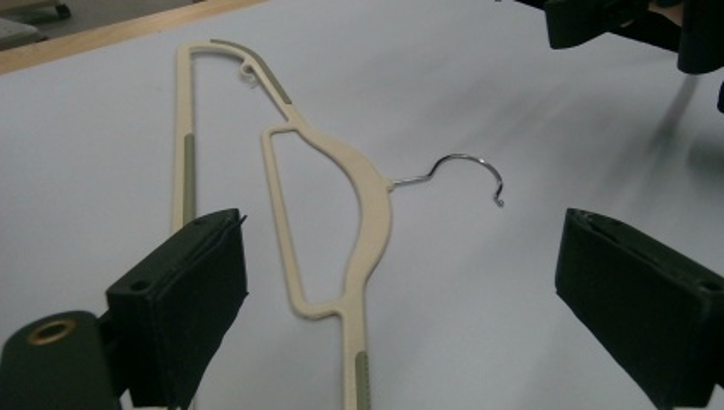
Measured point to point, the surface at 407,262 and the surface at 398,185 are 59 mm apart.
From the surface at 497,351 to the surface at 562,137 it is 194 mm.
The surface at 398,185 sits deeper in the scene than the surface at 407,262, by 39 mm.
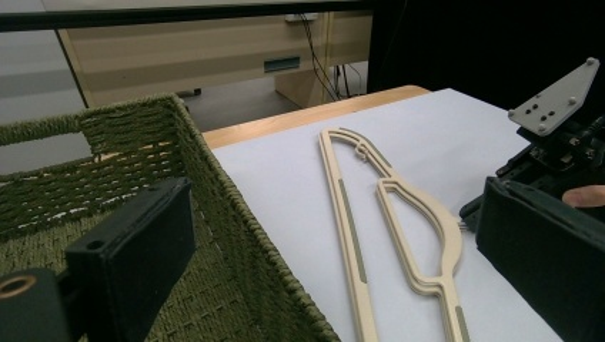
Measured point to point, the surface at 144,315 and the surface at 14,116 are 1458 mm apart.
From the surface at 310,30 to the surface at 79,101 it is 1088 mm.
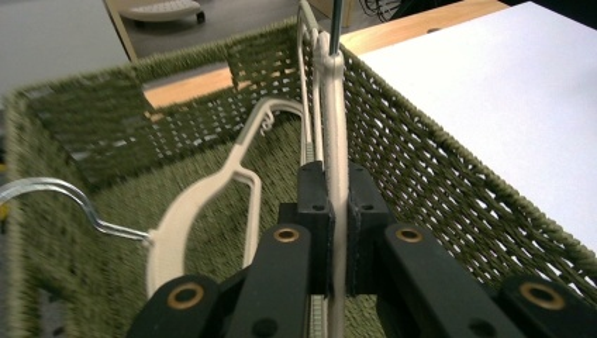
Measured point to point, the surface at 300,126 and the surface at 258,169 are 80 mm apart.
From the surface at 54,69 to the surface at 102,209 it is 1194 mm.
